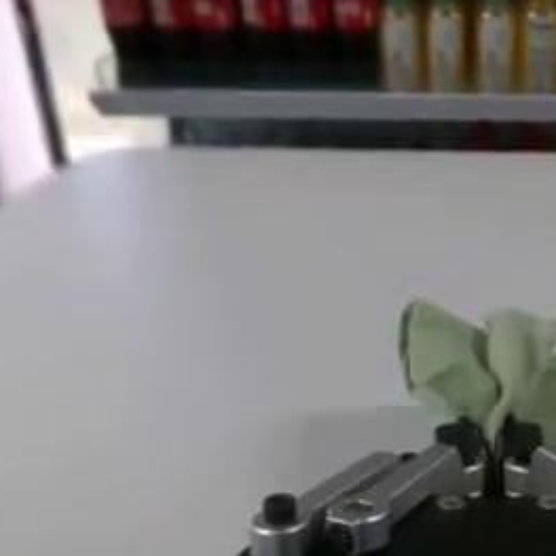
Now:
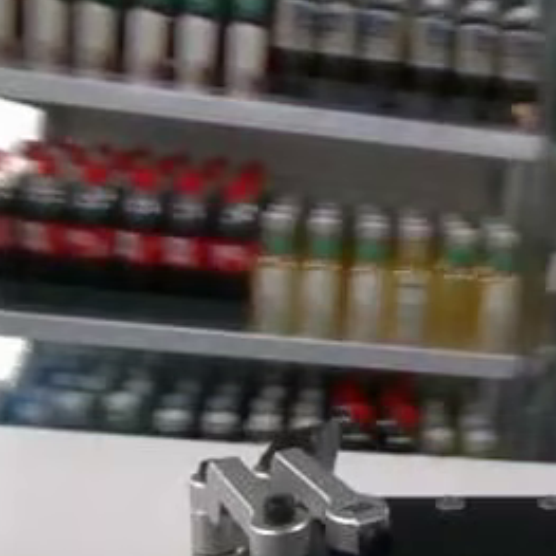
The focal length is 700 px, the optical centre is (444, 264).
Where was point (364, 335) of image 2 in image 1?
[494, 86]
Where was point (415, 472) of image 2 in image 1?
out of view
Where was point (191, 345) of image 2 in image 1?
[324, 110]
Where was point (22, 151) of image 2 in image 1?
out of view
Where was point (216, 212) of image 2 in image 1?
out of view
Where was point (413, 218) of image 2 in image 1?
out of view
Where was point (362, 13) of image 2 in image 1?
out of view
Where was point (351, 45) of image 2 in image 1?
out of view
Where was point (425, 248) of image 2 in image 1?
out of view
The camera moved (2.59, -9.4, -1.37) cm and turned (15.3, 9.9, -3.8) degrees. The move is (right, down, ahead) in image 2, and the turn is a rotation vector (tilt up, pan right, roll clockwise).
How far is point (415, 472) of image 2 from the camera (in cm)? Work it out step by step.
Same point in image 1: out of view, so can't triangulate
Depth by eye ≈ 57.3 cm
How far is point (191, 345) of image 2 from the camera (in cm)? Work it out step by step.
Same point in image 1: (324, 110)
Lens distortion: small
Corrected for the turn = (324, 110) rotated by (-15.3, -9.9, 3.8) degrees = (203, 285)
Disparity in y = 285 − 345 = -60 px
Pixels from centre = 285 − 264 = 21 px
Depth = (focal length × move down − pixels from centre × move ahead) ÷ disparity = (700 × (-9.4) − 21 × (-1.37)) ÷ (-60) = (-6580 − (-28.77)) ÷ (-60) = -6551.23 ÷ (-60) = 109.2 cm
